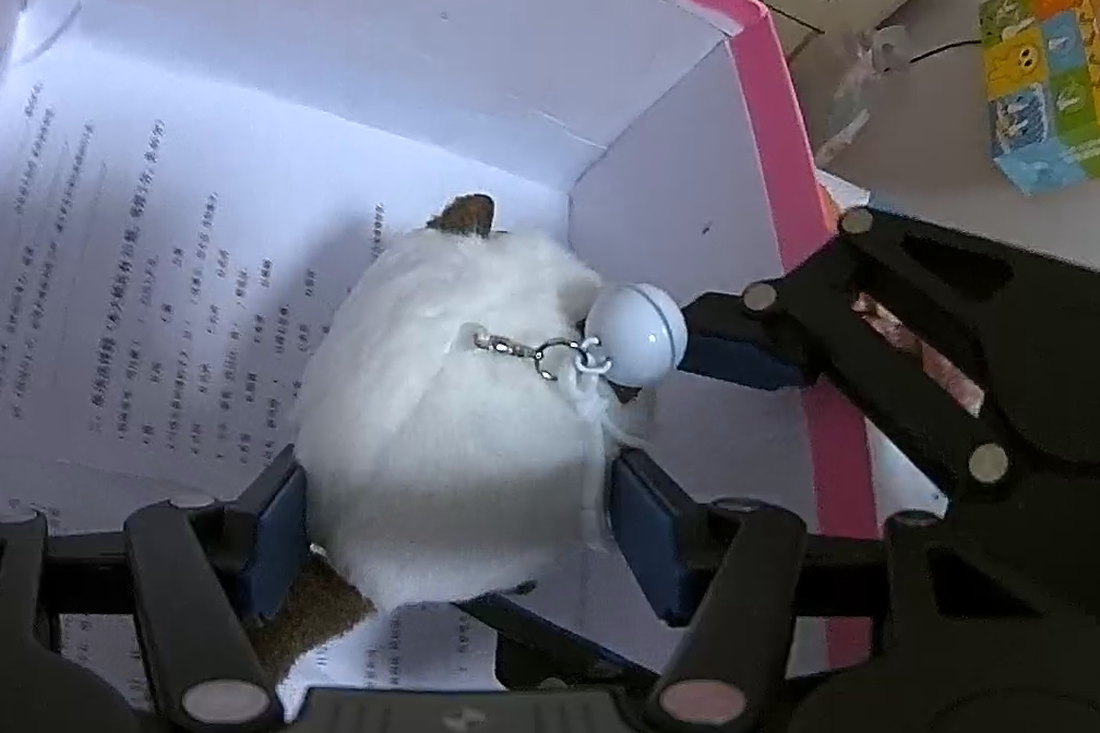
Q: In the camera image, is it false that the white plush toy isn't on the white ball charm's right?
A: No.
Q: Suppose the white ball charm and the white plush toy swapped positions. From the camera's view, which side of the white ball charm would the white plush toy sit on, left or right?
A: Right.
